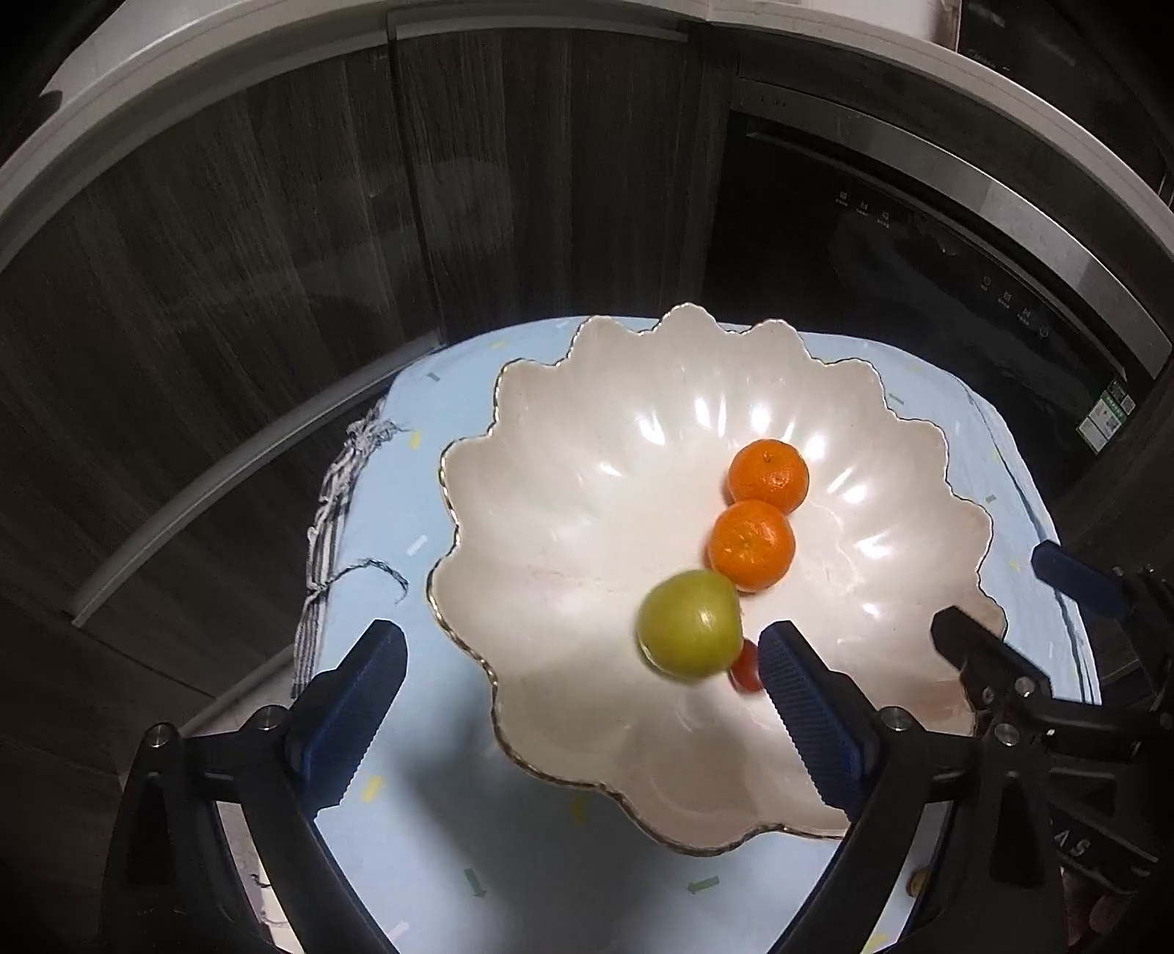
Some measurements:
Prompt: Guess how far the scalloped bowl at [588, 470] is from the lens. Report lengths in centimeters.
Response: The camera is 25.1 centimeters from the scalloped bowl at [588, 470].

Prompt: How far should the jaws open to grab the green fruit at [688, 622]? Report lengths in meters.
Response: About 0.044 meters.

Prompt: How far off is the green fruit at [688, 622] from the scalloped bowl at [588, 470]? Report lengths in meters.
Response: My estimate is 0.113 meters.

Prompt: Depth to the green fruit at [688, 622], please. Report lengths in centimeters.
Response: I'd estimate 16.6 centimeters.

